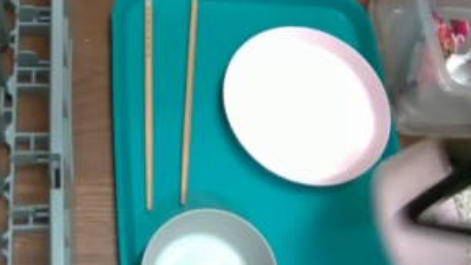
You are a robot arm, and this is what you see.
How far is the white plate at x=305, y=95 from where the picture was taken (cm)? The white plate at x=305, y=95 sits about 58.2 cm away.
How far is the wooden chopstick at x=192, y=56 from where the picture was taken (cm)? The wooden chopstick at x=192, y=56 sits about 57.4 cm away.
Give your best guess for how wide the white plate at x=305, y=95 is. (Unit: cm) 18.2 cm, roughly.
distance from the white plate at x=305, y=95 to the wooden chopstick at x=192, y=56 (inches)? Estimated: 5.1 in.
